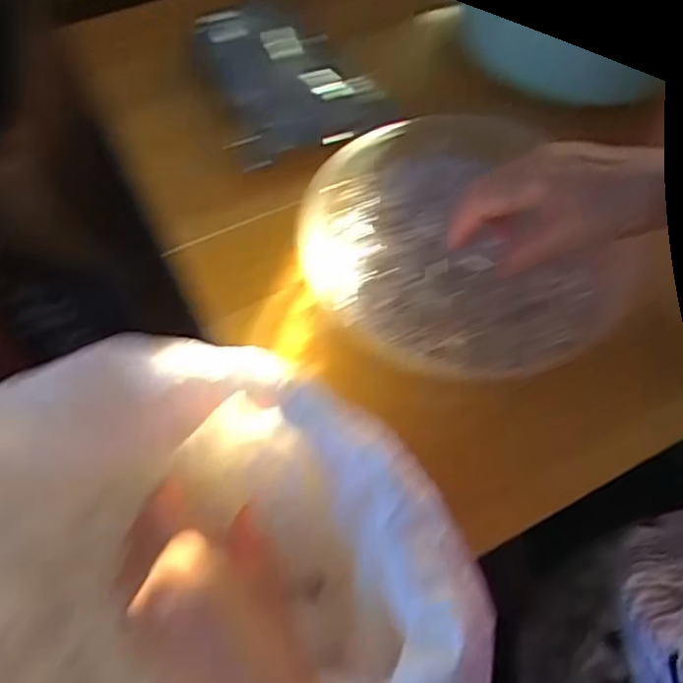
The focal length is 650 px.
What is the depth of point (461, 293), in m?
0.45
